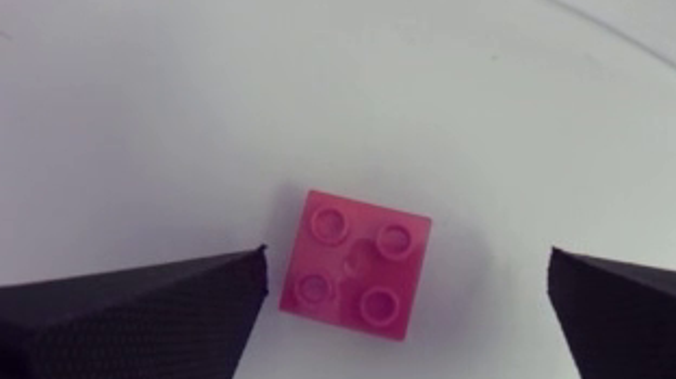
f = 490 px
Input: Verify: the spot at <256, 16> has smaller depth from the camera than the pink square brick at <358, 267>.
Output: Nope.
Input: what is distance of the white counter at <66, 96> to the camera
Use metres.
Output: 0.159m.
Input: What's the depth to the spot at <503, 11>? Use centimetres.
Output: 14.7cm.
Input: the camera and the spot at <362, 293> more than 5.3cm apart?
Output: Yep.
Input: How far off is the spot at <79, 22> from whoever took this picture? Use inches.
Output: 6.5in.
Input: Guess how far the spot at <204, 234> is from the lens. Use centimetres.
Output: 14.3cm.
